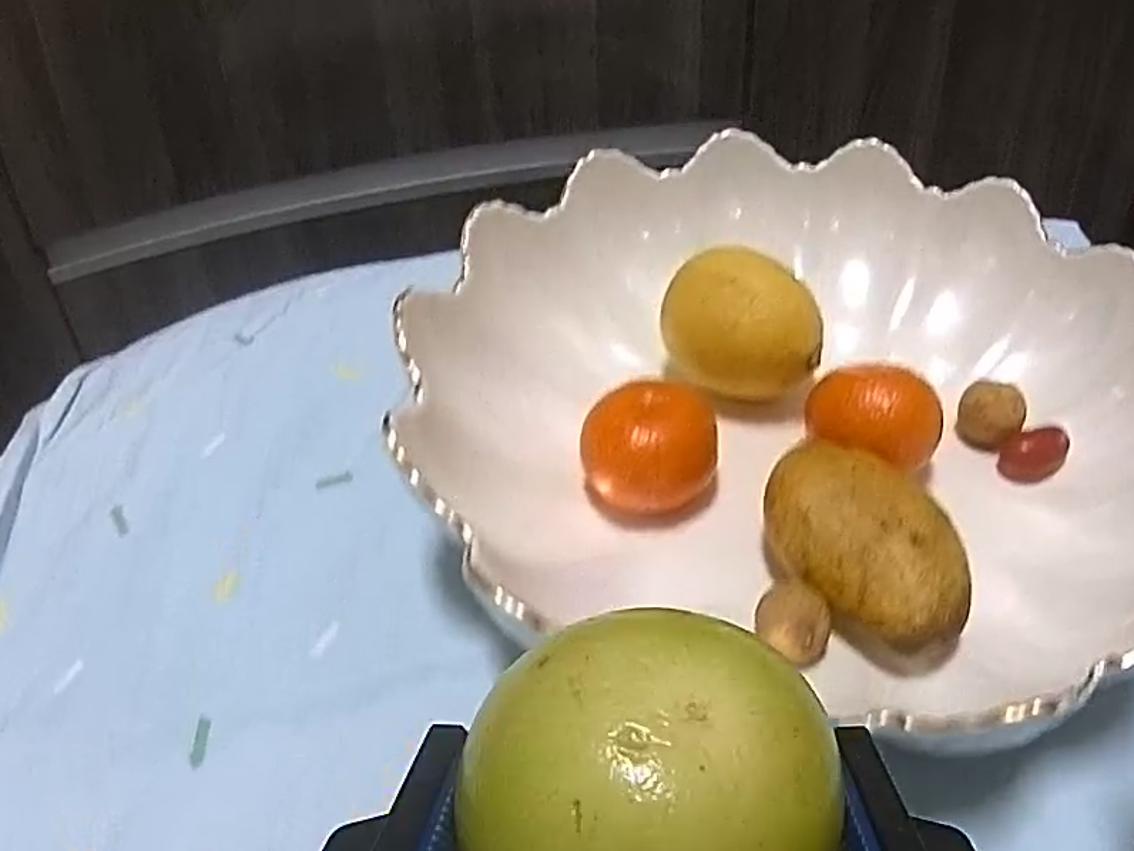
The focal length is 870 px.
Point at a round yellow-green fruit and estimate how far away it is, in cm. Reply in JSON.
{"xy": [740, 324], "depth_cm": 29.5}
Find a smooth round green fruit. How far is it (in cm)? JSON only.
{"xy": [653, 813], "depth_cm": 8.3}
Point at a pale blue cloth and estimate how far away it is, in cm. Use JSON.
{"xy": [201, 620], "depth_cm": 26.7}
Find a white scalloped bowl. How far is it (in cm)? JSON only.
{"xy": [1096, 575], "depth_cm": 26.2}
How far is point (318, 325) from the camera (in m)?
0.377
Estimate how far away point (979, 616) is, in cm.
26.3
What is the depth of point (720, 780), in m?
0.085
